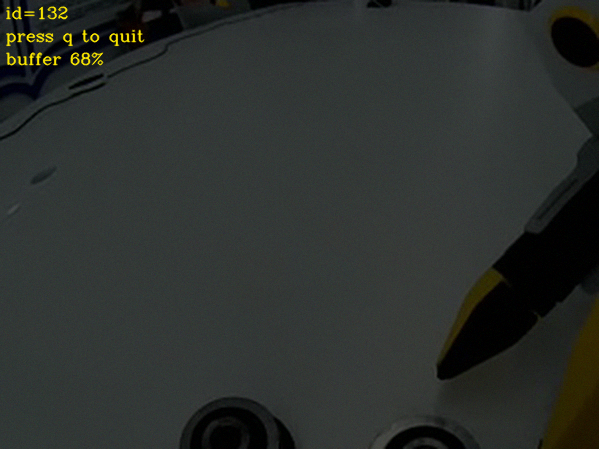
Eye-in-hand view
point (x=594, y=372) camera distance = 2.7 inches
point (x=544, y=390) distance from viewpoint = 5.9 inches
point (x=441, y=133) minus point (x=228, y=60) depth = -15.0 inches
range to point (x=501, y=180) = 11.5 inches
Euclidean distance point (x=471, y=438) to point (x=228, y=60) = 30.1 inches
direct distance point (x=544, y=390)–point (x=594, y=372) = 4.0 inches
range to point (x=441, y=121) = 15.5 inches
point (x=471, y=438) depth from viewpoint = 4.9 inches
